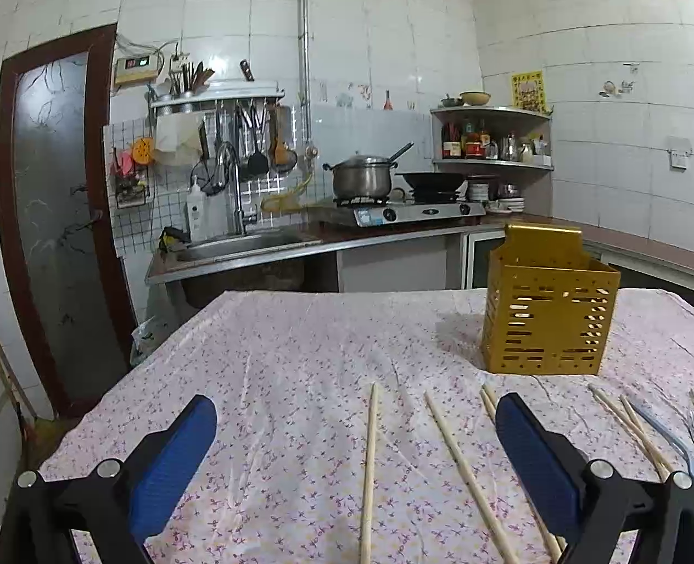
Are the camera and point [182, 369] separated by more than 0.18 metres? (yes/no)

yes

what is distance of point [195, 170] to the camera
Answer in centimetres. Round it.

I'd say 133 centimetres.

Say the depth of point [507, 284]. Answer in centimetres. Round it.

Point [507, 284] sits about 33 centimetres away.

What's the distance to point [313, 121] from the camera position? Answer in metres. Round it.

Point [313, 121] sits about 1.56 metres away.

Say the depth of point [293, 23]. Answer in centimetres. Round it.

The camera is 137 centimetres from point [293, 23].

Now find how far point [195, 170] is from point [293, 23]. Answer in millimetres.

Approximately 928 millimetres.

